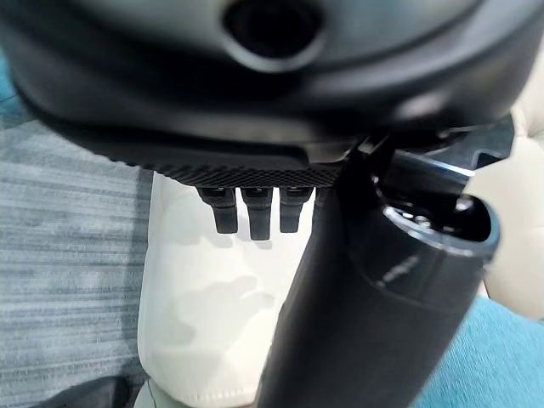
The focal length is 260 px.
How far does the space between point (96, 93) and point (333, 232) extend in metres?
0.06

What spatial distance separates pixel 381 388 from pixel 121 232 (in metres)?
0.67

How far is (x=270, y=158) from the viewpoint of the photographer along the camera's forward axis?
0.215 feet

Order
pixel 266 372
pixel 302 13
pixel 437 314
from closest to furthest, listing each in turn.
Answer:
pixel 302 13
pixel 437 314
pixel 266 372

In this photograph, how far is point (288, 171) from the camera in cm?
8.1

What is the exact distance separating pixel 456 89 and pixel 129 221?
27.79 inches

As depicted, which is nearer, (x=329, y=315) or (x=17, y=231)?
(x=329, y=315)

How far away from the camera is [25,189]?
23.05 inches

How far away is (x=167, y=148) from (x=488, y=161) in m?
0.08

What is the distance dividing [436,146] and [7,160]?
88.2 centimetres

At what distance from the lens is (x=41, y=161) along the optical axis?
0.62 metres

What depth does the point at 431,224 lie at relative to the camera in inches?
2.57

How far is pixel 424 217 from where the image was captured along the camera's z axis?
2.59 inches

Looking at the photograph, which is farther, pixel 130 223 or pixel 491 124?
pixel 130 223

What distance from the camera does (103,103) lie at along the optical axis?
4.9 centimetres

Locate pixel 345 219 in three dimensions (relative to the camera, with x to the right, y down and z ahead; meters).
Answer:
(0.016, 0.001, 0.066)

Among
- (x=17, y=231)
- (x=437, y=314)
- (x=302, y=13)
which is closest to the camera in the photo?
(x=302, y=13)

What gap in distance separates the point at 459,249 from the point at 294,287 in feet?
0.17

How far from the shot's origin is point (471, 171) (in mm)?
60

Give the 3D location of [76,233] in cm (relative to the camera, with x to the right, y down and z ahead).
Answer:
(-45.9, 4.3, 57.1)

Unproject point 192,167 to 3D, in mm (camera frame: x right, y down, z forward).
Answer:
(-26, -13, 73)

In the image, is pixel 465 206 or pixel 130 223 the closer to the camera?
pixel 465 206

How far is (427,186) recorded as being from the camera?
0.207 feet
